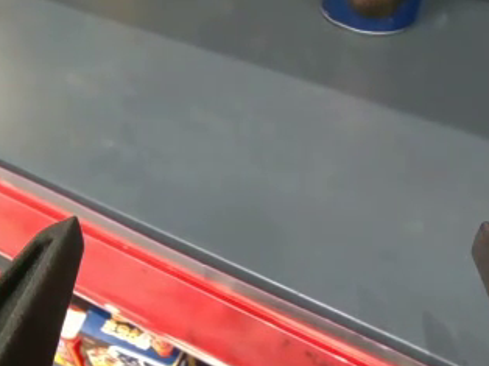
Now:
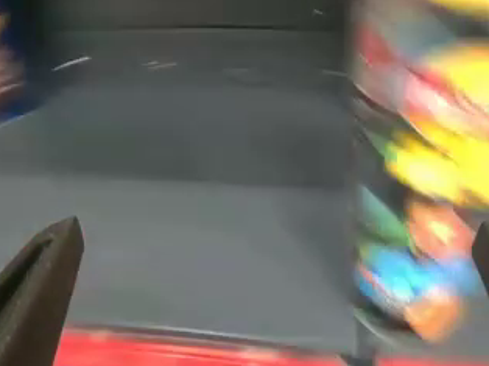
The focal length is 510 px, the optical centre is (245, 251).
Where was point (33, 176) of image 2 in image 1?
[378, 114]
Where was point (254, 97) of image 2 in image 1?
out of view
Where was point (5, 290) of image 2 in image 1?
on the gripper
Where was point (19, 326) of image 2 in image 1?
on the gripper
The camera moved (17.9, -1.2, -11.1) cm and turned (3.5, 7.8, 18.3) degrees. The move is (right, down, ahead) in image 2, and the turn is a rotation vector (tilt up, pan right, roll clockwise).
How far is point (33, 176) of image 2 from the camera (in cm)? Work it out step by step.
In image 1: (378, 114)
Lens distortion: small
With the camera's turn undone = (378, 114) rotated by (-3.5, -7.8, -18.3) degrees = (263, 126)
Disparity in x = 263 - 33 = 230 px
Pixels from centre = 263 - 245 = 18 px
Depth = (focal length × move right - pixels from centre × move ahead) / disparity = (510 × 17.9 - 18 × (-11.1)) / 230 = (9129 - (-199.8)) / 230 = 9328.8 / 230 = 40.6 cm
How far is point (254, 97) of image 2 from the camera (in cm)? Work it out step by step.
In image 1: out of view, so can't triangulate
Estimated depth ≈ 44.7 cm
